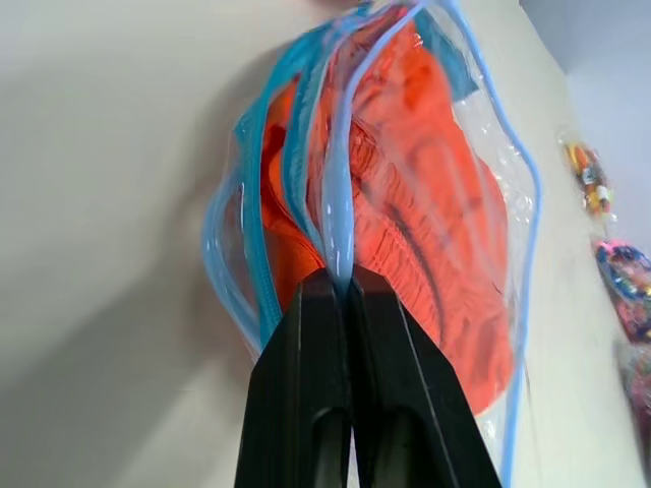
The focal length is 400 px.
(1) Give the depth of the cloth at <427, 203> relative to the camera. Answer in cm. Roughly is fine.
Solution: 16 centimeters
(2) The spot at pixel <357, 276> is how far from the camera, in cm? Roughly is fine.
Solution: 9 centimeters
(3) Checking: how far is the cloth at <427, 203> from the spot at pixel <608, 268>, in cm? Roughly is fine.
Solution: 52 centimeters
